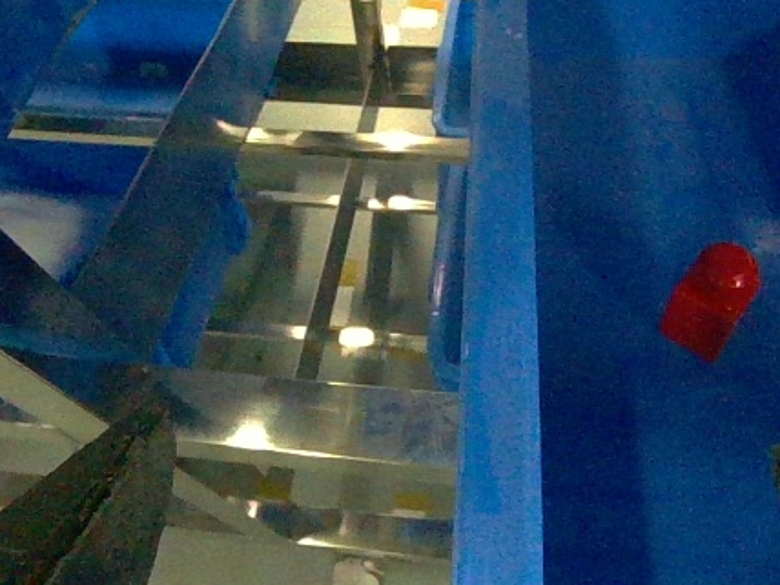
To fit around the small red block, the fingers should spread 1.2 inches.
